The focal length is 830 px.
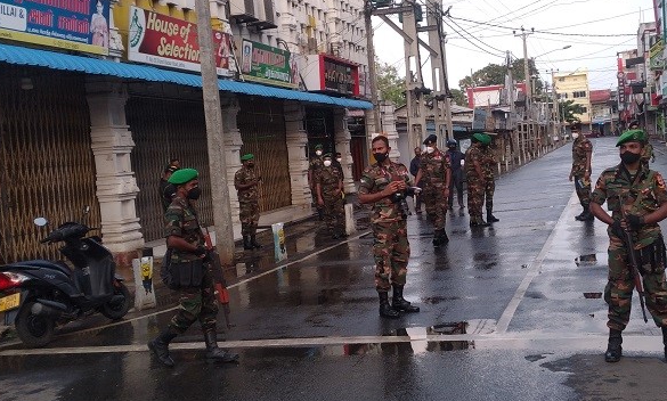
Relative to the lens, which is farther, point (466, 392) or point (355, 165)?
point (355, 165)

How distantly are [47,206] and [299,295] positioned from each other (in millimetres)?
5868

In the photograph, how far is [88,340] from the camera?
8681 millimetres

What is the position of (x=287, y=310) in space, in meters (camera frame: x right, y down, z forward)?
(-0.51, 1.23, 9.30)

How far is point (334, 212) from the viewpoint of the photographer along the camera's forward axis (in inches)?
665

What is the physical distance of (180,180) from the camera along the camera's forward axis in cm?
698

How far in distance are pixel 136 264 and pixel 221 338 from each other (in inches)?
101

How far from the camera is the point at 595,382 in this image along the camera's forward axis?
5.62m

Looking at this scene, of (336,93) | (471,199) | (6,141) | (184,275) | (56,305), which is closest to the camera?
(184,275)

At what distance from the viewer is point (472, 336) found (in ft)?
23.6

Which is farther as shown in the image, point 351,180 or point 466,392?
point 351,180

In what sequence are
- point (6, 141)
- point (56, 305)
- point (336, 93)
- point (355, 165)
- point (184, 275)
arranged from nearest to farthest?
point (184, 275)
point (56, 305)
point (6, 141)
point (336, 93)
point (355, 165)

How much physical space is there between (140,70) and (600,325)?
32.1 feet

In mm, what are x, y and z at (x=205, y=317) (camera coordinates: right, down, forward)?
(-1088, 996, 7085)

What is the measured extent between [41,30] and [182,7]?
7.13 m

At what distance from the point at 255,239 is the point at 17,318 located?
27.9 ft

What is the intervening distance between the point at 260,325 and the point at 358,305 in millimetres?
1176

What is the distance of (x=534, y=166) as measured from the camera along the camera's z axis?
45.1 meters

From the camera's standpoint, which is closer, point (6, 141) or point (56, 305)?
point (56, 305)

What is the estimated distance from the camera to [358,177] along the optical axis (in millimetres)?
34164

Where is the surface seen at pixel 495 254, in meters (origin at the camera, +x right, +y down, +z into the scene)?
(2.38, 0.80, 12.07)

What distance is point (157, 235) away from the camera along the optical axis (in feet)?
58.4

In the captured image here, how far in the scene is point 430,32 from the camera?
3021cm
